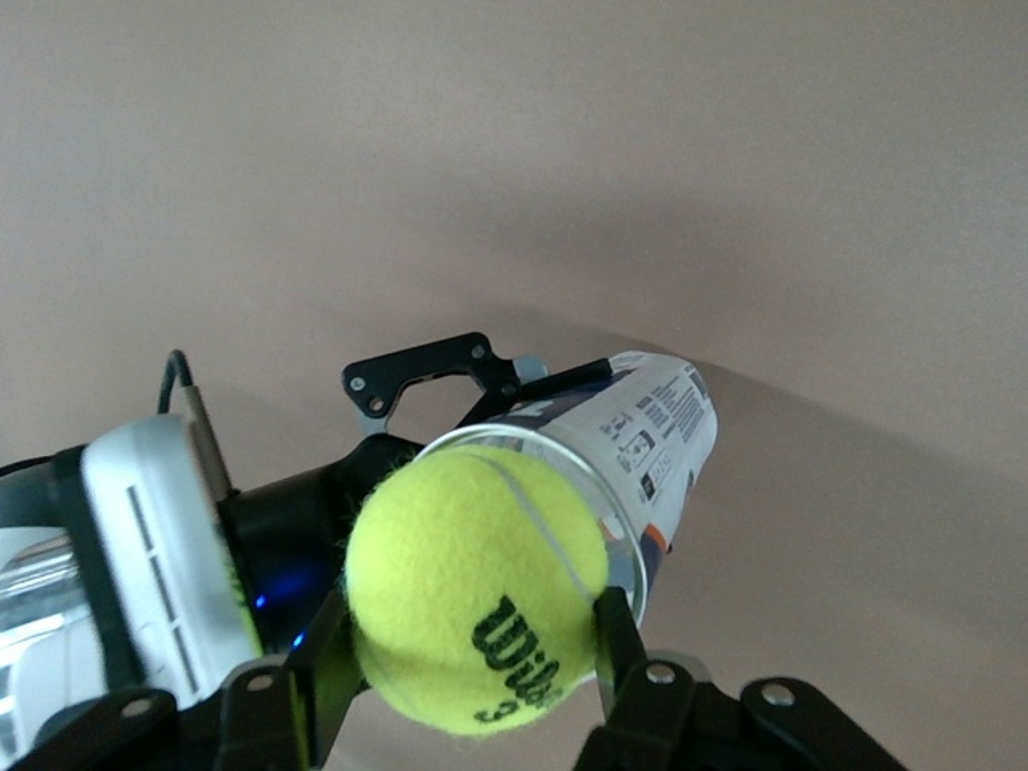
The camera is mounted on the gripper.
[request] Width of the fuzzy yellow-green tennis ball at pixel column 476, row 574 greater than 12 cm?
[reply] no
